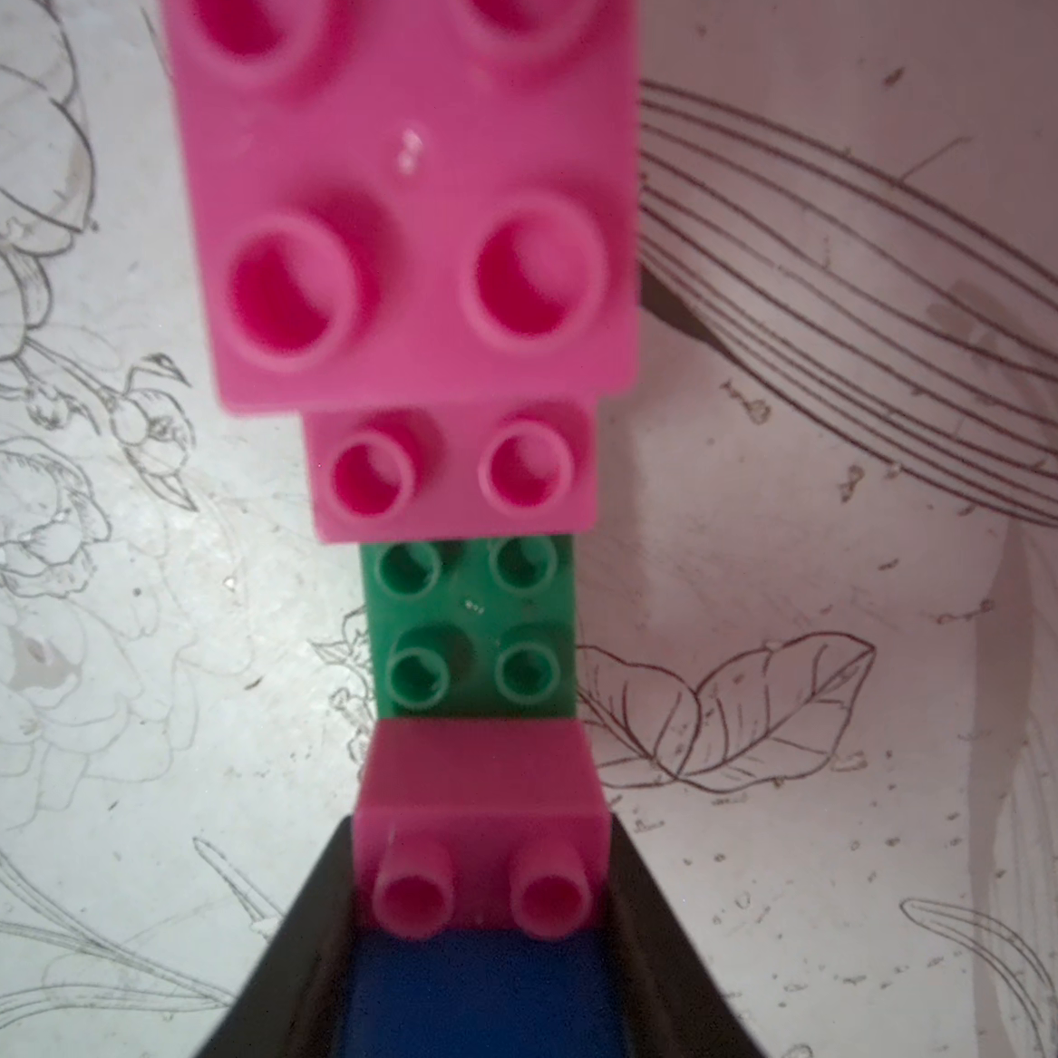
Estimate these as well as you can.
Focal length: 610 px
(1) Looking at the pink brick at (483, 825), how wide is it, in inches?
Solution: The real width of the pink brick at (483, 825) is roughly 1.2 inches.
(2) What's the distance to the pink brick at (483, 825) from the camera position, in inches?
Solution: Seen from the camera, the pink brick at (483, 825) lies at a depth of 3.0 inches.
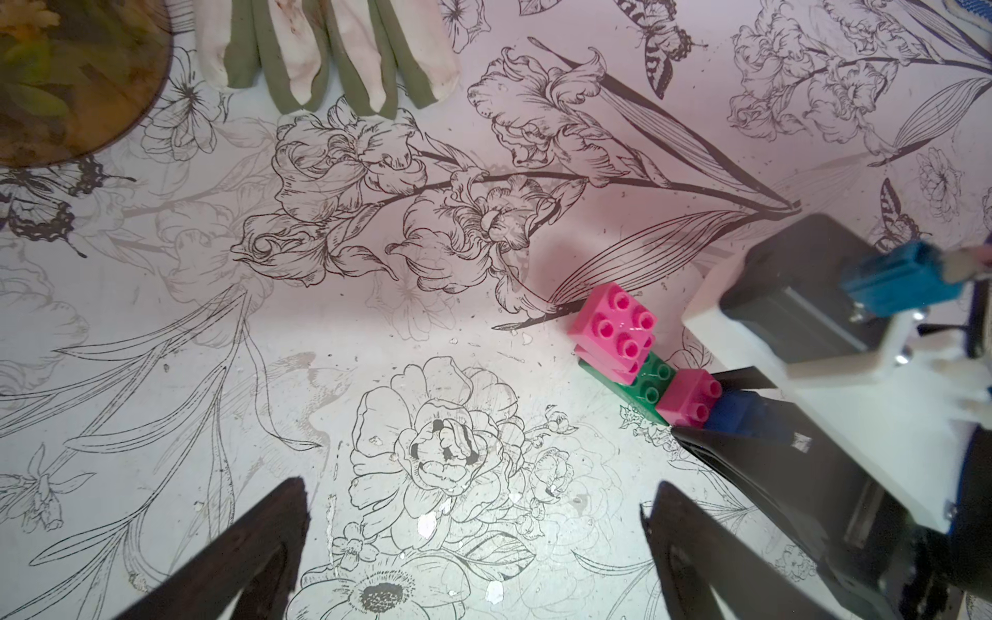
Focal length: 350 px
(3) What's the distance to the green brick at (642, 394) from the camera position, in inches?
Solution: Seen from the camera, the green brick at (642, 394) lies at a depth of 8.4 inches.
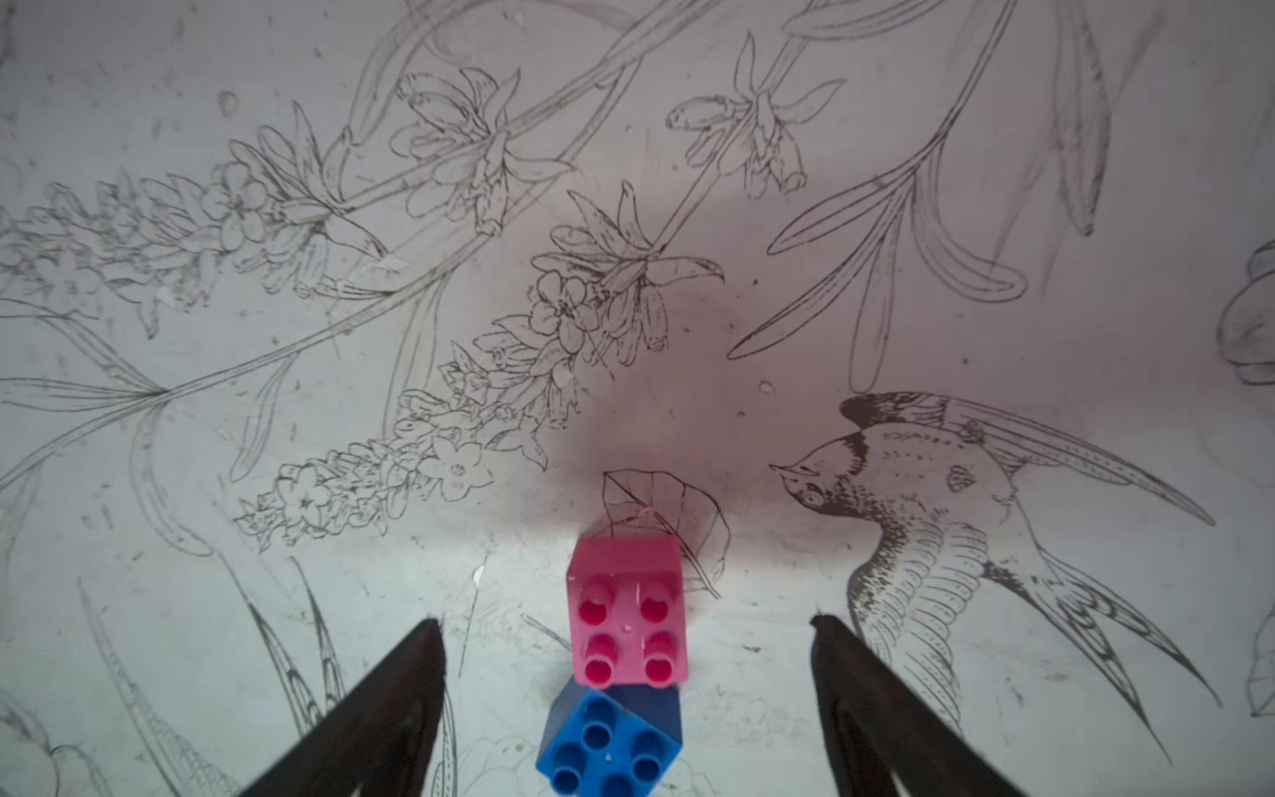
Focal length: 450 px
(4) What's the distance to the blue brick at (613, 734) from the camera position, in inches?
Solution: Seen from the camera, the blue brick at (613, 734) lies at a depth of 5.0 inches.
